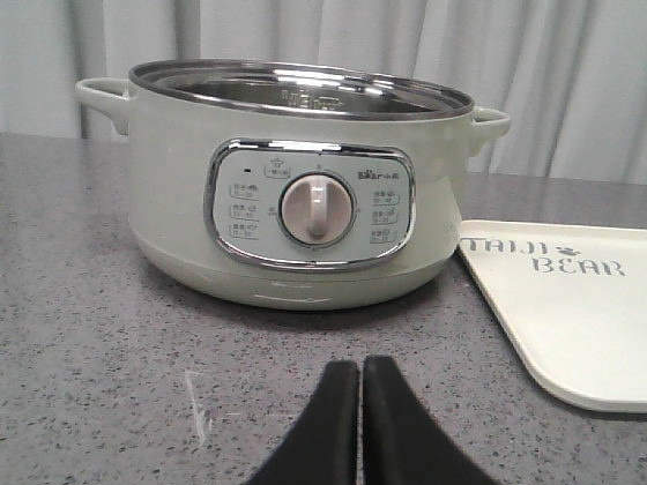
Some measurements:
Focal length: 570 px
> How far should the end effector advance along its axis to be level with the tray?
about 10.3 inches
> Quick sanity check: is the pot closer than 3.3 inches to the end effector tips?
no
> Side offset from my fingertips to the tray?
7.7 inches to the right
